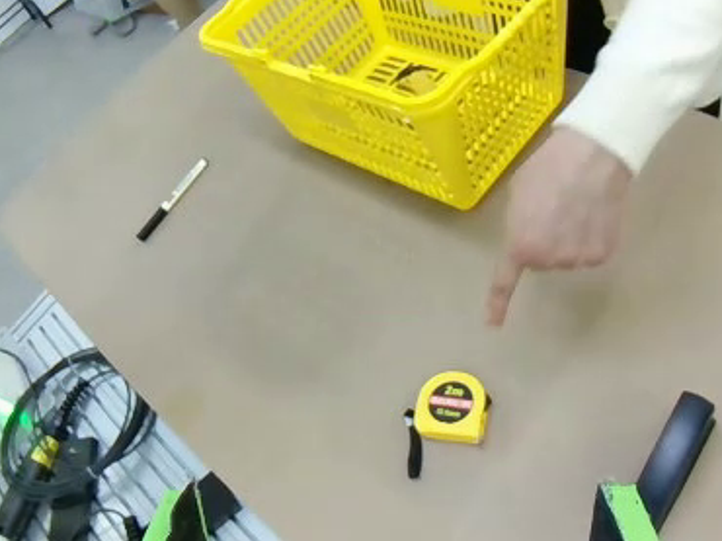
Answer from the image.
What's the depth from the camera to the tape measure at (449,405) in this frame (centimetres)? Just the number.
58

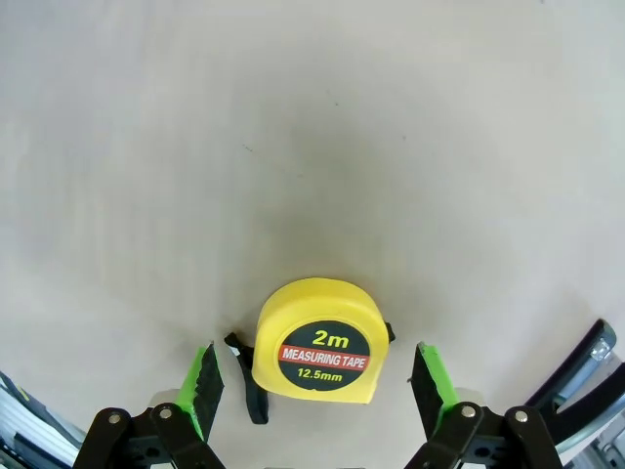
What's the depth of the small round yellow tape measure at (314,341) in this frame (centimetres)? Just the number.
14

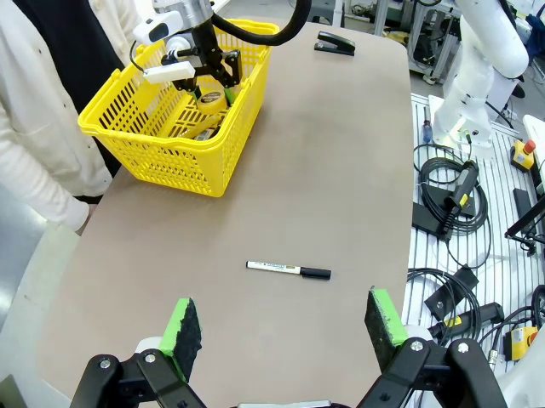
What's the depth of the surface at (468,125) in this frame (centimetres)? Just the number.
76

